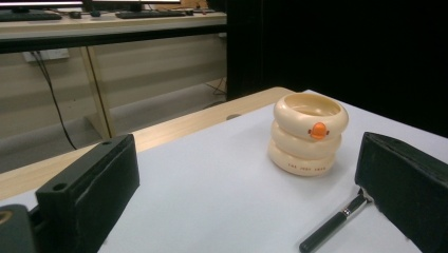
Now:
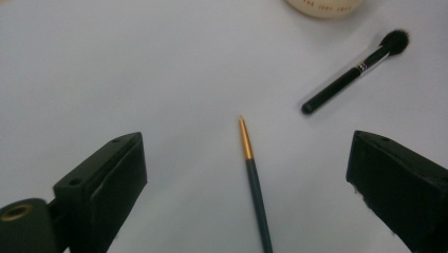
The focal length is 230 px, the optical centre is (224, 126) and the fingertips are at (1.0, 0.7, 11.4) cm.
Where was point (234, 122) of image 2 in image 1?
out of view
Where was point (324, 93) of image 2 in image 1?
[317, 233]
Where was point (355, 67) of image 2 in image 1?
[340, 212]
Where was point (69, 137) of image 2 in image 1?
out of view
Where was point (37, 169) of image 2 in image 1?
out of view
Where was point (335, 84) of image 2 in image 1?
[325, 227]
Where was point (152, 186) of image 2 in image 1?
out of view
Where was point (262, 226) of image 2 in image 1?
out of view
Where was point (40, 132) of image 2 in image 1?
out of view
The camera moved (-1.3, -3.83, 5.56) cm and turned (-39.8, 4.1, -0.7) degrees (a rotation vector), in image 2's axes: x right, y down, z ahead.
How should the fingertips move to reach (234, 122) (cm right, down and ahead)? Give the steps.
Match in image 1: out of view, so can't triangulate
Depth ≈ 20.5 cm
Right of the camera = (x - centre x) · depth / focal length = (234 - 224) · 20.5 / 230 = 0.9 cm
Down from the camera = (y - centre y) · depth / focal length = (122 - 126) · 20.5 / 230 = -0.4 cm
From the fingertips = (right, down, depth) - fingertips = (0.9, -0.4, 20.5) - (1.0, 0.7, 11.4) = (-0.1, -1.1, 9.1) cm
If I closed now, would that point be between the fingertips? no
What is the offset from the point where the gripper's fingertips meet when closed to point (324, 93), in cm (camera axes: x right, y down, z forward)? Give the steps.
Match in image 1: (317, 233)
Lens distortion: small
With the camera's turn undone = (317, 233) rotated by (39.8, -4.1, 0.7) degrees = (293, 65)
Shift in x = 293 - 324 = -31 px
Pixels from centre = 293 - 224 = 69 px
Depth = (focal length · move right - pixels from centre · move ahead) / shift = (230 · (-1.3) - 69 · 5.56) / (-31) = (-299 - 383.64) / (-31) = -682.64 / (-31) = 22.0 cm
Right of the camera = (x - centre x) · depth / focal length = (324 - 224) · 22.0 / 230 = 9.6 cm
Down from the camera = (y - centre y) · depth / focal length = (93 - 126) · 22.0 / 230 = -3.2 cm
From the fingertips = (right, down, depth) - fingertips = (9.6, -3.2, 22.0) - (1.0, 0.7, 11.4) = (8.6, -3.9, 10.6) cm
If I closed now, would that point be between the fingertips? no
